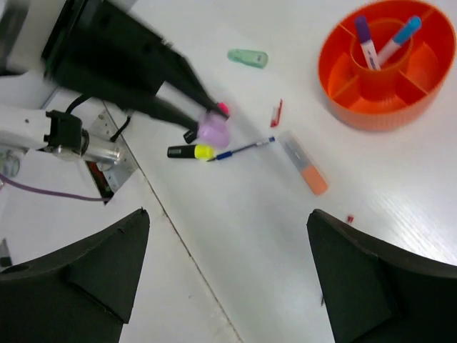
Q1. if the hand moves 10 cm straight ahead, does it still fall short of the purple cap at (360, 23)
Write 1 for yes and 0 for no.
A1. 1

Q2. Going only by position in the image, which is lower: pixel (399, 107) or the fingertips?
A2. the fingertips

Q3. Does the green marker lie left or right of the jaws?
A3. right

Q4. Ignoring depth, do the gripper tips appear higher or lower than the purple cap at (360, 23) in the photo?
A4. lower

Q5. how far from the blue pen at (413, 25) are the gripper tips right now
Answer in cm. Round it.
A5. around 29 cm

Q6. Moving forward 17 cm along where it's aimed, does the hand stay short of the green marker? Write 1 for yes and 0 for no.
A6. 1

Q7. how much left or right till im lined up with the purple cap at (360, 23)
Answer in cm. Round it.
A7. 15 cm to the right

